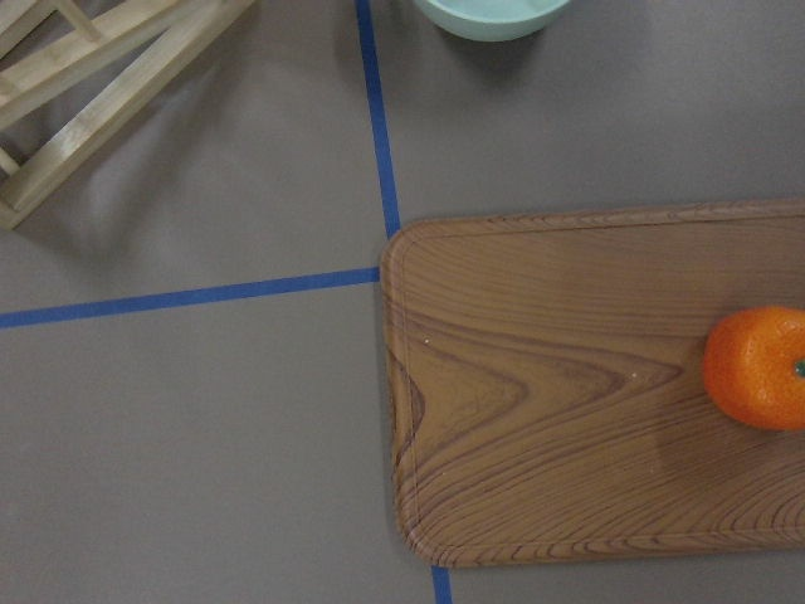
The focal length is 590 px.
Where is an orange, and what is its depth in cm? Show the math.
Position in the image: (752, 370)
Opposite edges: (754, 308), (754, 425)
Size in the image = 425 − 308 = 117 px
Actual size ≈ 6.7 cm
Distance from the camera = focal length × actual size ÷ size in the image = 590 × 6.7 ÷ 117 = 33.8 cm
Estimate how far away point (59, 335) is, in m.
0.374
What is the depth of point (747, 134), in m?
0.378
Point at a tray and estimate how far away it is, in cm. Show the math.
Position in the image: (560, 434)
Opposite edges: (591, 212), (610, 557)
Size in the image = √((610 − 591)² + (557 − 212)²) = 346 px
Actual size ≈ 20.9 cm
Distance from the camera = focal length × actual size ÷ size in the image = 590 × 20.9 ÷ 346 = 35.6 cm
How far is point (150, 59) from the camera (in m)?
0.373
